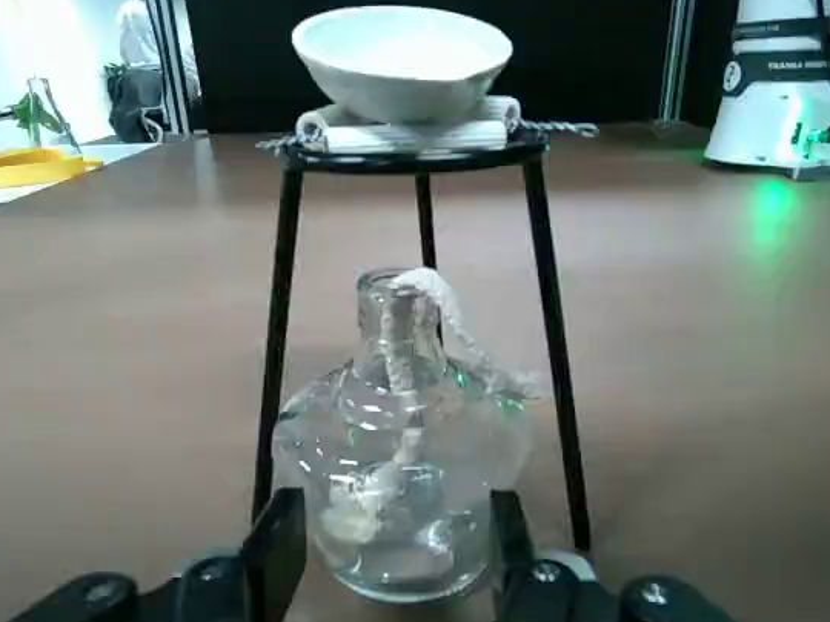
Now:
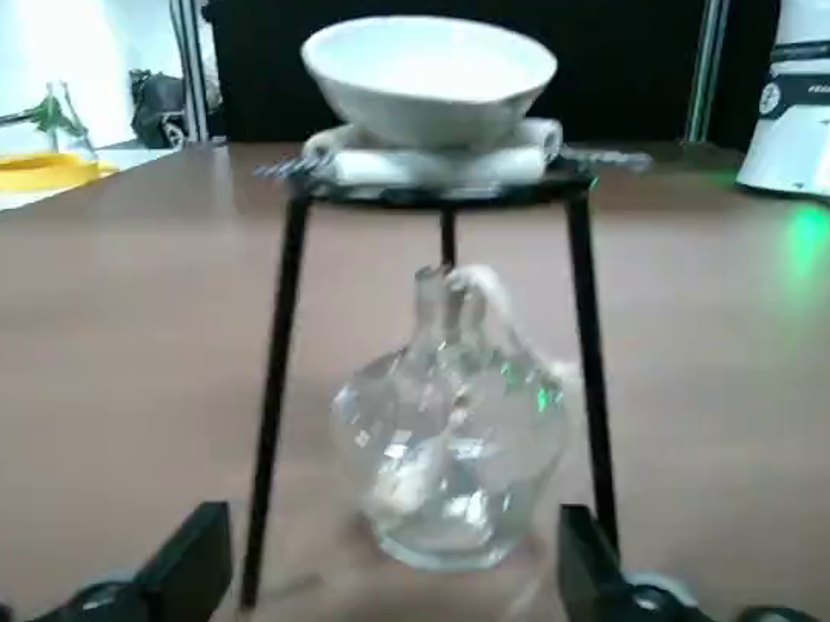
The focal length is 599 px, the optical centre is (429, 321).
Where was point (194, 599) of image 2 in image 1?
on the gripper
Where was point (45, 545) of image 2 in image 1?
[70, 486]
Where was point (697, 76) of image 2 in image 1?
[668, 57]
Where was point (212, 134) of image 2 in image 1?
[193, 126]
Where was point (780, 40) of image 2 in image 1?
[740, 20]
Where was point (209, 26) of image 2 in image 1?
[186, 21]
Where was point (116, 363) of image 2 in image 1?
[117, 337]
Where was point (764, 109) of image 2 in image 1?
[728, 87]
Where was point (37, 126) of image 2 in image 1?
[18, 123]
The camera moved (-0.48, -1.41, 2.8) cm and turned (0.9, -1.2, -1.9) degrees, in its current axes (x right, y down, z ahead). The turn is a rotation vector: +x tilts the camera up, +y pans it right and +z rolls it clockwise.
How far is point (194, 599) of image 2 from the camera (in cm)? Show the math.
Same point in image 1: it moves with the camera, so can't triangulate
Estimated depth ≈ 11.9 cm
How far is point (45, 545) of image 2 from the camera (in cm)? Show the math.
Same point in image 1: (70, 486)
Lens distortion: small
Without the rotation = (70, 486) rotated by (-0.9, 1.2, 1.9) degrees = (80, 482)
Parallax in y = 482 - 545 = -63 px
Pixels from centre = 482 - 321 = 161 px
Depth = (focal length * move down - pixels from centre * move ahead) / parallax = (599 * (-1.41) - 161 * 2.8) / (-63) = (-844.59 - 450.8) / (-63) = -1295.39 / (-63) = 20.6 cm
